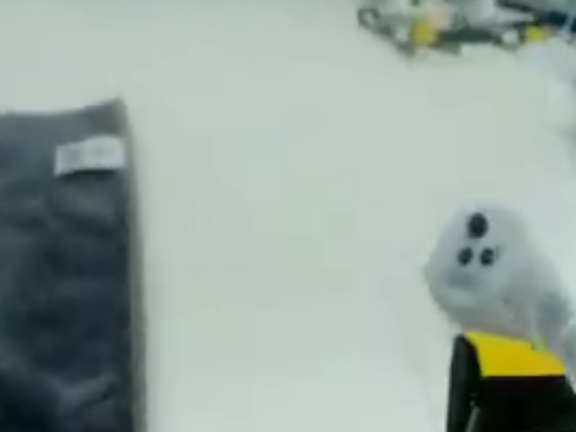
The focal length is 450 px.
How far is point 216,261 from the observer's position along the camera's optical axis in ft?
0.859

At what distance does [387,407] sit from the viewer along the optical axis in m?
0.203

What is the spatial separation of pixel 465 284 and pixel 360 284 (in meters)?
0.063

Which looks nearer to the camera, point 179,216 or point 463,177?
point 179,216

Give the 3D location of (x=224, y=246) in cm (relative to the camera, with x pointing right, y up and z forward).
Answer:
(-3.7, -1.8, 27.2)

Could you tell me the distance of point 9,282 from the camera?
8.35 inches

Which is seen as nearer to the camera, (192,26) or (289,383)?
(289,383)

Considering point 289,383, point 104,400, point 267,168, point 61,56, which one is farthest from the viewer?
point 61,56

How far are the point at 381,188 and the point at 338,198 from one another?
0.041 m

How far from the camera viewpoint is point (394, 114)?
0.459 m

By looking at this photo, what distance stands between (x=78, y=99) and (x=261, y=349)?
30.4 cm

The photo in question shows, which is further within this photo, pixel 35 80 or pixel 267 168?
pixel 35 80

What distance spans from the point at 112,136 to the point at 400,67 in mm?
417

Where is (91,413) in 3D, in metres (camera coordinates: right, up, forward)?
(-0.078, -0.089, 0.171)

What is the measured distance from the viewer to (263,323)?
0.762 feet

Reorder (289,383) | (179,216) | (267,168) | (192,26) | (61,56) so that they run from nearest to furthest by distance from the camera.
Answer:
(289,383) < (179,216) < (267,168) < (61,56) < (192,26)

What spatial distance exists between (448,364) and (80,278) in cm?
20.3

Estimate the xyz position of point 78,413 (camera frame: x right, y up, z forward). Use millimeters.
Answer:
(-83, -90, 169)

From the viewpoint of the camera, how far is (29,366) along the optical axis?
179 mm

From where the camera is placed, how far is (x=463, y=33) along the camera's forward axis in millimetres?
722

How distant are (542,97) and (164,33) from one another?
1.856ft

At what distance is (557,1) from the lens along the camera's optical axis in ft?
10.273

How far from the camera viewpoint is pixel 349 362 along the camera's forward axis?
0.724ft
